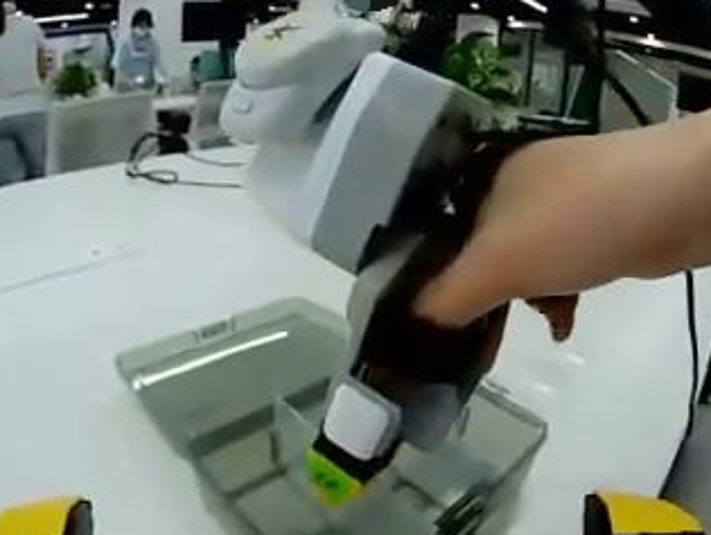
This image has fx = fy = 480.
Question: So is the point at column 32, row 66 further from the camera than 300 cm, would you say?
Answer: no

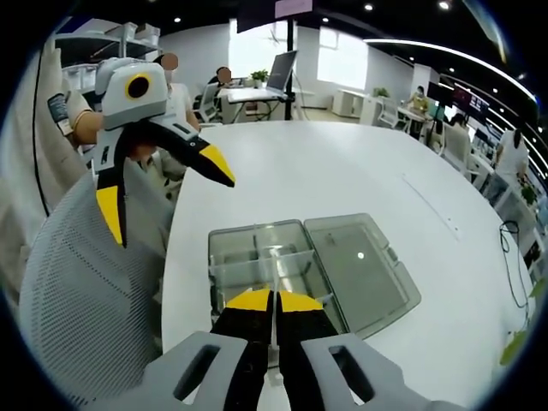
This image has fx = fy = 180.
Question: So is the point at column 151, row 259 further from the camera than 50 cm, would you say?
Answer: no

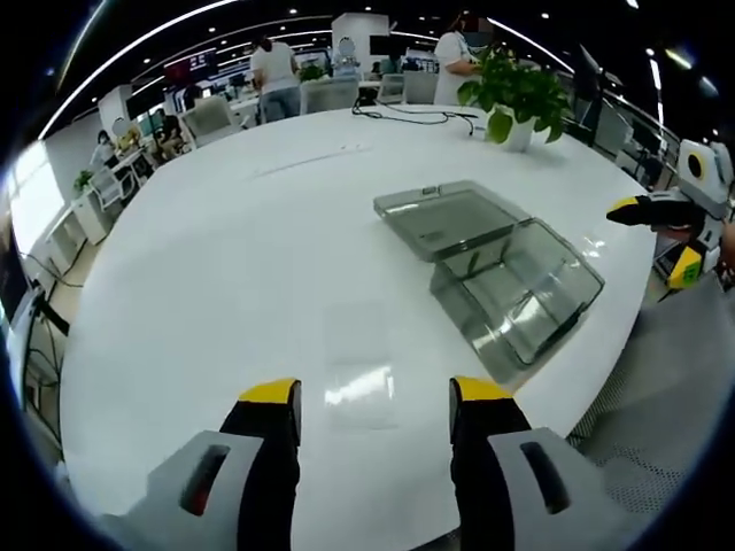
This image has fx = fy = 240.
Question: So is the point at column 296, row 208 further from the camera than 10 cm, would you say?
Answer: yes

